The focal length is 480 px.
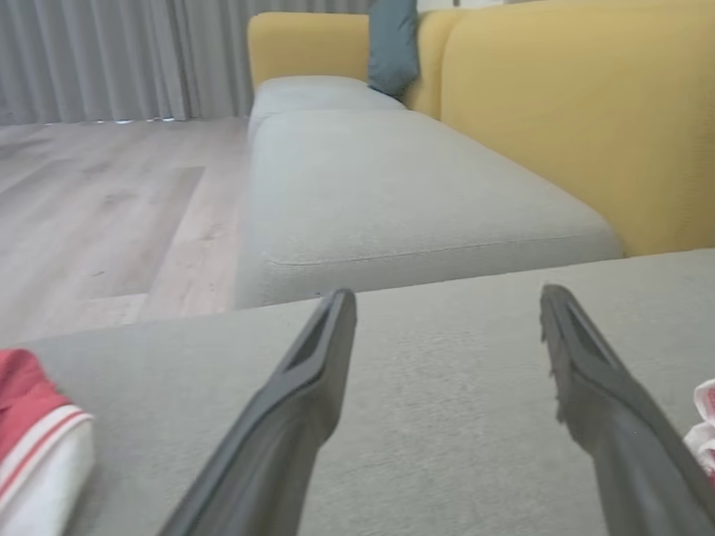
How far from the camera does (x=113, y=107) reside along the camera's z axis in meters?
3.472

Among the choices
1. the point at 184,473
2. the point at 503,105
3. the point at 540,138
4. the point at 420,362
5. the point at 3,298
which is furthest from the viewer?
the point at 3,298

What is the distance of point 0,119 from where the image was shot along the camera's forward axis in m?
3.406

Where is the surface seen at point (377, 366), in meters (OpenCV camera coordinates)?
(0.015, 0.070, 0.337)

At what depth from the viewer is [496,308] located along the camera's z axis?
0.395 meters

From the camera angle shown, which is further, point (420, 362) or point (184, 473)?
point (420, 362)

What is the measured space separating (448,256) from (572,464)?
398 mm

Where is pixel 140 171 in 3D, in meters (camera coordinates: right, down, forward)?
(-0.964, -0.439, 2.321)

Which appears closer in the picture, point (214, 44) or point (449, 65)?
point (449, 65)

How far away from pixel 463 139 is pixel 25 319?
1.089m

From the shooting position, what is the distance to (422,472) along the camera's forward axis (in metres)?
0.251

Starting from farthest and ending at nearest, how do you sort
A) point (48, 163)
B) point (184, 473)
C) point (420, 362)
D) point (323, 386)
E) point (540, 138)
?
point (48, 163) → point (540, 138) → point (420, 362) → point (184, 473) → point (323, 386)

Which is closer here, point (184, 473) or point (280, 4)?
point (184, 473)

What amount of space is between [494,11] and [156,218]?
1.266 metres

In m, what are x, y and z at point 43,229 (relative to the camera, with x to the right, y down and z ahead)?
(-0.988, -0.124, 1.678)

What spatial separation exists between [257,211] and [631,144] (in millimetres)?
597

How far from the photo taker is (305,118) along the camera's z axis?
4.461 feet

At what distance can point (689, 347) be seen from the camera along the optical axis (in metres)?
0.315

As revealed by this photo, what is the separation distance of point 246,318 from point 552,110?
30.21 inches

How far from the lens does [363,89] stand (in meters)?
2.076

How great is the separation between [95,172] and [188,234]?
98.6cm

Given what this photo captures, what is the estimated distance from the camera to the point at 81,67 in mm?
3354

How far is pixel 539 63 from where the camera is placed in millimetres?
937
